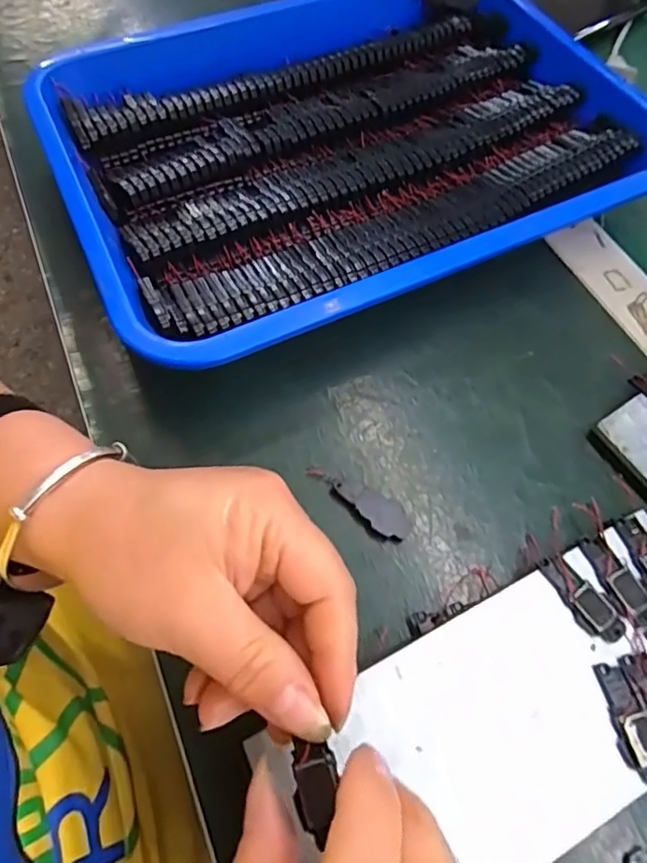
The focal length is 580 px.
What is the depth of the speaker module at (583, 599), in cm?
24.1
